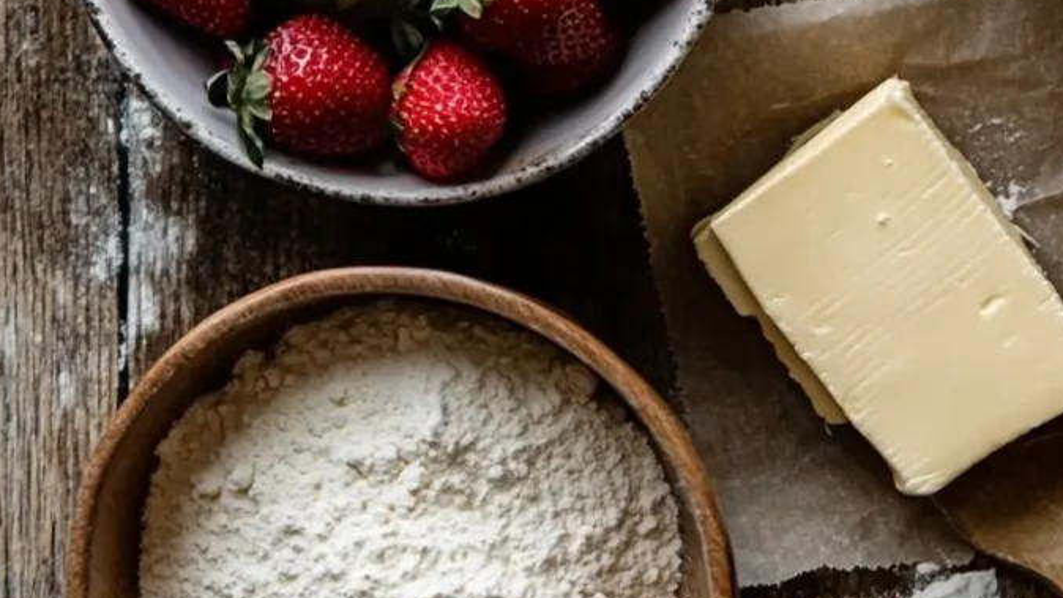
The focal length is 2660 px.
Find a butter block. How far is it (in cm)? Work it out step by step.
Location: (899, 292)
Edges: (783, 163), (1025, 431)
Size in pixels = √((1025 − 783)² + (431 − 163)²) = 361 px
Real size ≈ 7.3 cm
Distance from the camera = focal length × real size ÷ size in pixels = 2660 × 7.3 ÷ 361 = 53.8 cm
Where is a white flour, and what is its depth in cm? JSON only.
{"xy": [412, 586], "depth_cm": 51.2}
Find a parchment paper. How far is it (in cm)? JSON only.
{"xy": [1043, 136], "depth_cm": 55.5}
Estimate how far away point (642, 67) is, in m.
0.517
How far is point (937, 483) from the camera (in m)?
0.538
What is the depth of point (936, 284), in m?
0.537
